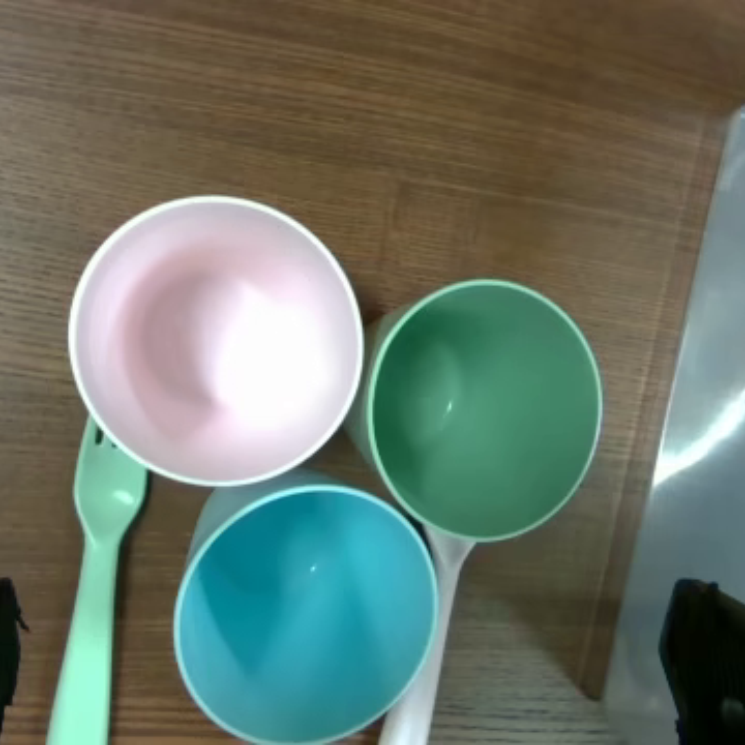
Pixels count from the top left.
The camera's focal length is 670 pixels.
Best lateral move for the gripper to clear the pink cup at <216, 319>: right.
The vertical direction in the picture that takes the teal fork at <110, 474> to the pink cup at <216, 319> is up.
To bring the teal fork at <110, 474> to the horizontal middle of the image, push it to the right.
